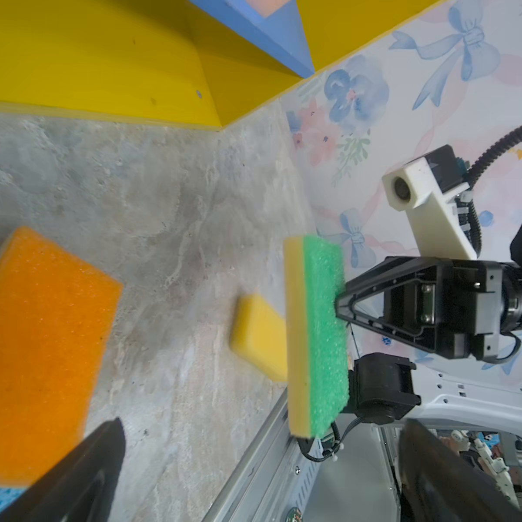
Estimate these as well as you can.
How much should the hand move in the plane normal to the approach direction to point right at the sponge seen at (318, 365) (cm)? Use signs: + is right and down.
[3.7, 4.1]

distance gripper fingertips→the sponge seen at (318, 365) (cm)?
9.0

